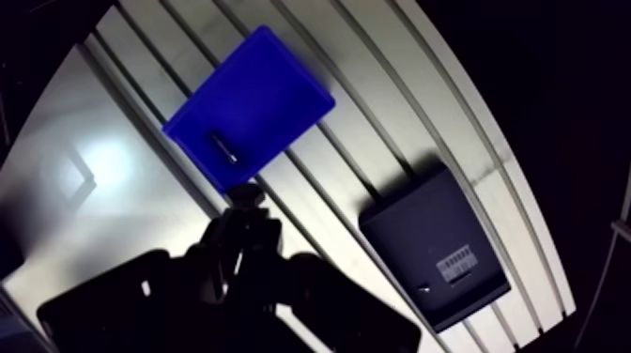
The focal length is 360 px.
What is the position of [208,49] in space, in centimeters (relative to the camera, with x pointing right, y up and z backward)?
(-12.0, 15.9, -38.6)

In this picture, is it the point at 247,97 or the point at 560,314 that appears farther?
the point at 560,314

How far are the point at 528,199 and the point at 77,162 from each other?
620mm

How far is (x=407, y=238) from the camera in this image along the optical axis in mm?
437

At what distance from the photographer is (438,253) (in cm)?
44.1

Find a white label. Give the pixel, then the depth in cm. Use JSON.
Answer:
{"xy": [457, 263], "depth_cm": 44.3}

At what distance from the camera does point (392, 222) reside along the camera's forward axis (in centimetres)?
43.1

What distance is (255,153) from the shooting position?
41.3 centimetres

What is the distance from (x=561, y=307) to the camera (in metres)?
0.480

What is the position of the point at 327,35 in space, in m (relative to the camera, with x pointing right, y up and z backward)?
(0.017, 0.166, -0.372)

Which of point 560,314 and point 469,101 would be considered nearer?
point 469,101

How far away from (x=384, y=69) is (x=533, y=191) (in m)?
1.319

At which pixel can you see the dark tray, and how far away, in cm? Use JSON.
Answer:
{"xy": [404, 235], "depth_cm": 43.6}

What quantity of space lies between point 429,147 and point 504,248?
0.190 metres

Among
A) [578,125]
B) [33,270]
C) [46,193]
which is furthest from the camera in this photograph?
[578,125]

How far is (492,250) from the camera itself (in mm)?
412

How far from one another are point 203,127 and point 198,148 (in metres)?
0.029

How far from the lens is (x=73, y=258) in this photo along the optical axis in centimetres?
48.7

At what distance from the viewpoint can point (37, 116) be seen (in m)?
0.413
